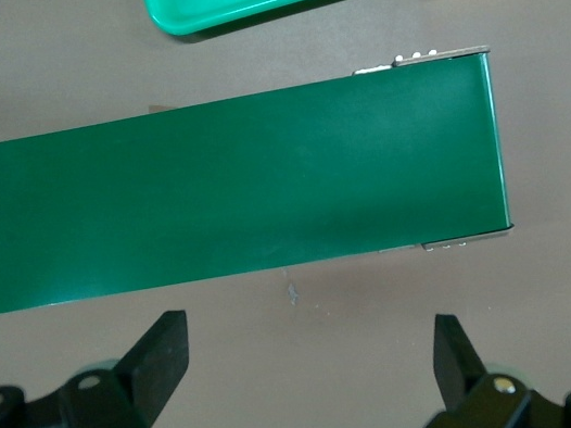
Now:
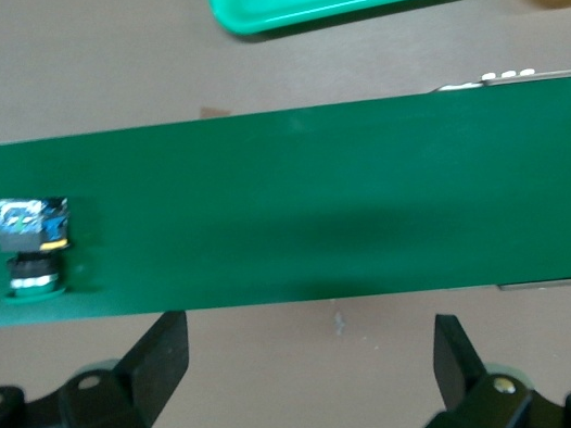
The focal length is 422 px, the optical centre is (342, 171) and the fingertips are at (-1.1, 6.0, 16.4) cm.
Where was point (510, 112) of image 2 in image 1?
[418, 89]
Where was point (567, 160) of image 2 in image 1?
[472, 128]
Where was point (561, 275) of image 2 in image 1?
[478, 230]
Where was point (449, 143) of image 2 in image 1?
[369, 120]
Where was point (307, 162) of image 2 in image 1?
[245, 146]
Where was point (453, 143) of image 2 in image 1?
[371, 120]
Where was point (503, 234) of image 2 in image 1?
[422, 197]
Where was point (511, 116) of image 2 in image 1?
[420, 93]
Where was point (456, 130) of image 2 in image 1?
[373, 108]
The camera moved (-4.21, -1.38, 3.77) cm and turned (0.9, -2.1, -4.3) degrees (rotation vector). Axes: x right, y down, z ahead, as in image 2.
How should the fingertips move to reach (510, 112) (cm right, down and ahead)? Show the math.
Match in image 1: (418, 89)
Lens distortion: small
Without the rotation = (418, 89) rotated by (-0.9, 2.1, 4.3) degrees = (440, 102)
Parallax in x = 440 - 510 = -70 px
Pixels from centre = 440 - 342 = 98 px
Depth = (focal length × move right - pixels from centre × move ahead) / parallax = (422 × (-4.21) - 98 × 3.77) / (-70) = (-1776.62 - 369.46) / (-70) = -2146.08 / (-70) = 30.7 cm
Right of the camera = (x - centre x) × depth / focal length = (510 - 342) × 30.7 / 422 = 12.2 cm
Down from the camera = (y - centre y) × depth / focal length = (112 - 171) × 30.7 / 422 = -4.3 cm
Offset = (right, down, depth) - fingertips = (12.2, -4.3, 30.7) - (-1.1, 6.0, 16.4) = (13.3, -10.3, 14.3) cm
Is that point where the fingertips would close? no
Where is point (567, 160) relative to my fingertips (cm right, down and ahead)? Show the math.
Match in image 1: (472, 128)
Lens distortion: small
Without the rotation = (472, 128) rotated by (-0.9, 2.1, 4.3) degrees = (492, 145)
Parallax in x = 492 - 567 = -75 px
Pixels from centre = 492 - 342 = 150 px
Depth = (focal length × move right - pixels from centre × move ahead) / parallax = (422 × (-4.21) - 150 × 3.77) / (-75) = (-1776.62 - 565.5) / (-75) = -2342.12 / (-75) = 31.2 cm
Right of the camera = (x - centre x) × depth / focal length = (567 - 342) × 31.2 / 422 = 16.6 cm
Down from the camera = (y - centre y) × depth / focal length = (160 - 171) × 31.2 / 422 = -0.8 cm
Offset = (right, down, depth) - fingertips = (16.6, -0.8, 31.2) - (-1.1, 6.0, 16.4) = (17.7, -6.8, 14.8) cm
Is that point where the fingertips would close? no
